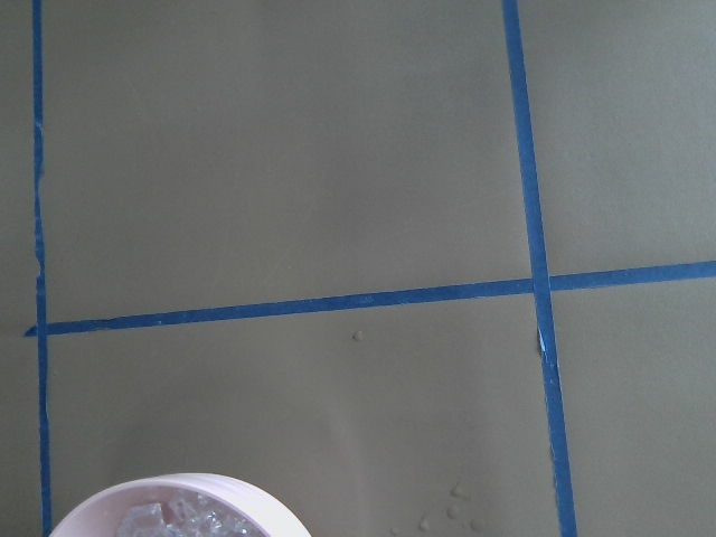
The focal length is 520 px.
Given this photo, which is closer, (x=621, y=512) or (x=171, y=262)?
(x=621, y=512)

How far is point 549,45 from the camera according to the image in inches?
13.99

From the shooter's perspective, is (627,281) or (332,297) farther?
(332,297)

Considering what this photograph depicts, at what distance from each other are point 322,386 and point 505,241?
0.544ft

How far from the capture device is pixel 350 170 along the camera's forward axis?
1.256 feet

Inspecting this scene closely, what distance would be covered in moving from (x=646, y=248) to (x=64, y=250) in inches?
17.60

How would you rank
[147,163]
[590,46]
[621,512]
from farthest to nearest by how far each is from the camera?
[147,163] > [590,46] > [621,512]

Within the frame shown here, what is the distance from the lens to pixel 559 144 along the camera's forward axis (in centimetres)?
34.9

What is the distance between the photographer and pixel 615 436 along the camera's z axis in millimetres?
329

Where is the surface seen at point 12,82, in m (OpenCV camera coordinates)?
(-0.312, -0.166, 0.463)

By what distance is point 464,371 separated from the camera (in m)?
0.354

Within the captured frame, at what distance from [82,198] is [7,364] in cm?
15.7

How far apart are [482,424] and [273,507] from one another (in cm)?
14.5

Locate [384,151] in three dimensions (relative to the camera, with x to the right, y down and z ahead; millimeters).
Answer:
(18, -84, 378)

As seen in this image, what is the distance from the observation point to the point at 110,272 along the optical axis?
426 mm

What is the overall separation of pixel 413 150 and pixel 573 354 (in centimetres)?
17.7

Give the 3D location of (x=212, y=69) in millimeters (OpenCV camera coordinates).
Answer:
(-119, -159, 416)

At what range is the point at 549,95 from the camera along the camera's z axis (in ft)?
1.158

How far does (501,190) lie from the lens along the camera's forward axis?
0.356m

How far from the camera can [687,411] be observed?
1.051 feet

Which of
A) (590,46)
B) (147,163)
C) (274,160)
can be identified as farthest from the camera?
(147,163)

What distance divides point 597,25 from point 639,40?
0.094 feet
